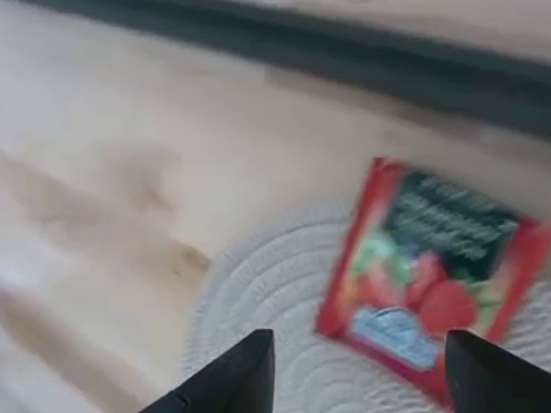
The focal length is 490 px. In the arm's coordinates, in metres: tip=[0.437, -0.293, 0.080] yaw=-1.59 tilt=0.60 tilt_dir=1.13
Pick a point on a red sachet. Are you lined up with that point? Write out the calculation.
Red sachet: pixel (436, 278)
Spot straight below the gripper: (453, 295)
Error right in the image ≈ -0.006 m
Error up in the image ≈ 0.005 m
Image right, in the arm's axes = (cos(yaw), sin(yaw)) = (cos(-1.59), sin(-1.59)) = (-0.019, -1.000)
Image up, in the arm's axes = (-sin(yaw), cos(yaw)) = (1.000, -0.019)
Move = error right × image right + error up × image up = -0.006 × (-0.019, -1.000) + 0.005 × (1.000, -0.019) = (0.005, 0.006) m
Target = tip + move = (0.437, -0.293) + (0.005, 0.006) = (0.442, -0.287) m
Distance to move = √(0.005² + 0.006²) = 0.008 m
Lined up (within 0.02 m)? 0.008 < 0.02, so yes
